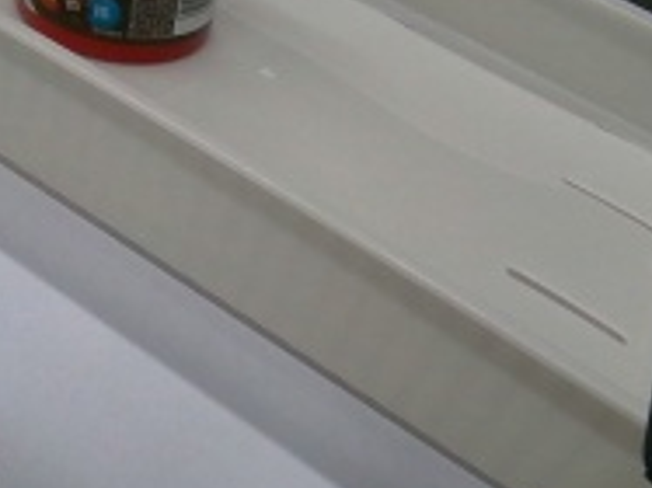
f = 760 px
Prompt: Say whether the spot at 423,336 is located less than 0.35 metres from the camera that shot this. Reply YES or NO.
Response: YES

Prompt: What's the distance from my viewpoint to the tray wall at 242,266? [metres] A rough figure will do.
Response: 0.16 metres

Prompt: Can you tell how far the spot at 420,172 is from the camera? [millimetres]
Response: 240 millimetres

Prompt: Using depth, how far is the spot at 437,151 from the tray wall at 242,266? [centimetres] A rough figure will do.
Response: 11 centimetres

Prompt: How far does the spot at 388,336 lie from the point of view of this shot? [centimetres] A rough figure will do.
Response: 15 centimetres

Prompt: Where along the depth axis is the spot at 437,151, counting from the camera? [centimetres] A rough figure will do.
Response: 25 centimetres

